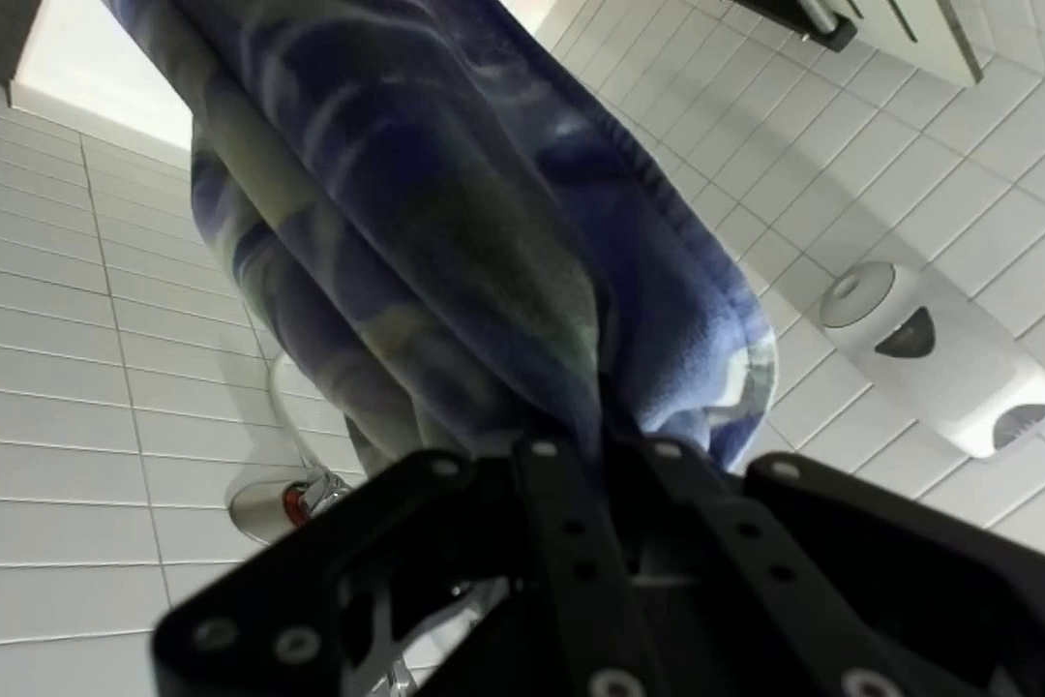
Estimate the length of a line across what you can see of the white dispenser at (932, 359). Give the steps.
True size ≈ 14.7 cm
Opposite edges: (898, 402), (974, 307)
Size in the image = √((974 − 898)² + (402 − 307)²) = 122 px
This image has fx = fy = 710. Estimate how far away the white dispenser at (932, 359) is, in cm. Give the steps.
Depth = focal length × true size ÷ size in the image = 710 × 14.7 ÷ 122 = 85.5 cm
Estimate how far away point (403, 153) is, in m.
0.158
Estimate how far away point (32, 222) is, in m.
1.049
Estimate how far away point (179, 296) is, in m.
1.133
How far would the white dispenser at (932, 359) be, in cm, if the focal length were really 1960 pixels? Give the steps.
Depth = focal length × true size ÷ size in the image = 1960 × 14.7 ÷ 122 = 236.2 cm
